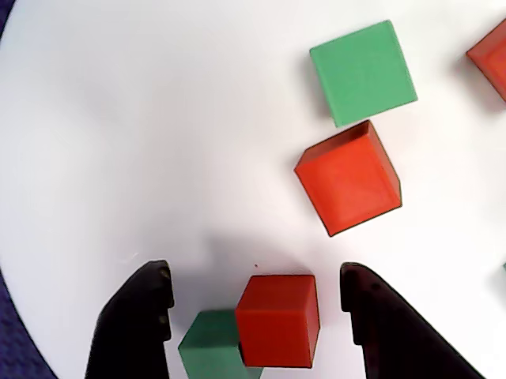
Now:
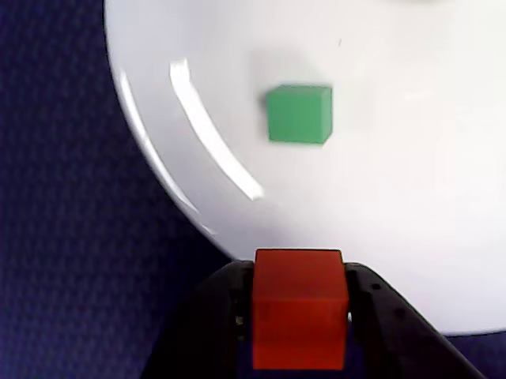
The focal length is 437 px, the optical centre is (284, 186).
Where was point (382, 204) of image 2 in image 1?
out of view
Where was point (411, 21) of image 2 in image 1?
[319, 244]
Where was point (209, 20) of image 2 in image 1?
[92, 252]
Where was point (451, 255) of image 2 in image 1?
out of view
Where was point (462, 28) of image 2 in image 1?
[390, 239]
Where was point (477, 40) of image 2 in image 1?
[412, 250]
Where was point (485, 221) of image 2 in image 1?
out of view
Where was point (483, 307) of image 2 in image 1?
out of view
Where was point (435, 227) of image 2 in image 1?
out of view
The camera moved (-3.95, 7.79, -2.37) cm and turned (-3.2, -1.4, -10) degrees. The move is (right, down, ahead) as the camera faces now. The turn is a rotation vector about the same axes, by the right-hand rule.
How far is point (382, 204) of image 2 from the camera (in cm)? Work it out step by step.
Match in image 1: out of view, so can't triangulate
Estimated depth ~ 18.4 cm
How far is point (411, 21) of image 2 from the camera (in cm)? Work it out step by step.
Match in image 1: (319, 244)
Lens distortion: too large to triangulate
Estimated depth ~ 15.5 cm
